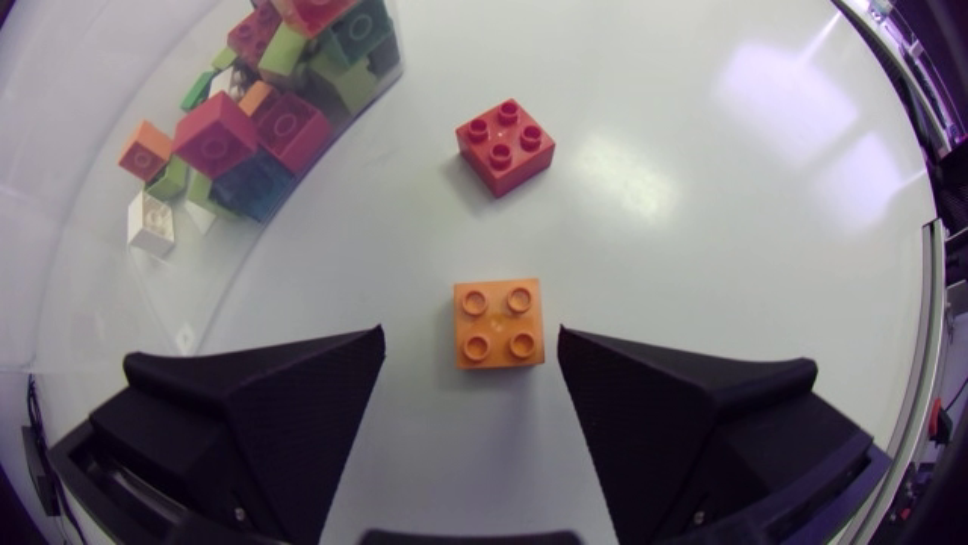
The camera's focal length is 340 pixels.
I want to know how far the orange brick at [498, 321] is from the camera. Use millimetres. 119 mm
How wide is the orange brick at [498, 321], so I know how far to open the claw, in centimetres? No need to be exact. 3 cm
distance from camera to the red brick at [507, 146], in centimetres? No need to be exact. 13 cm
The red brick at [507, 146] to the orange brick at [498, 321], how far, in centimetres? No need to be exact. 7 cm
